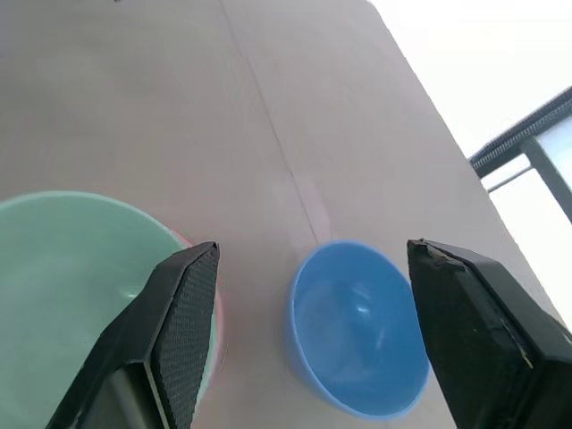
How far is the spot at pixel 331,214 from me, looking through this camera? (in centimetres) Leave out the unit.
37.1
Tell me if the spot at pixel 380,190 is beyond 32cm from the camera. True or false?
true
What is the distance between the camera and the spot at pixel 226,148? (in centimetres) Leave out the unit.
33.9
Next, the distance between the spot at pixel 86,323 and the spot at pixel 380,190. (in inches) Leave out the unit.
13.2
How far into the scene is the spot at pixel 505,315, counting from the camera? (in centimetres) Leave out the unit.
6.3
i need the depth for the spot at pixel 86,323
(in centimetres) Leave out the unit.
21.1
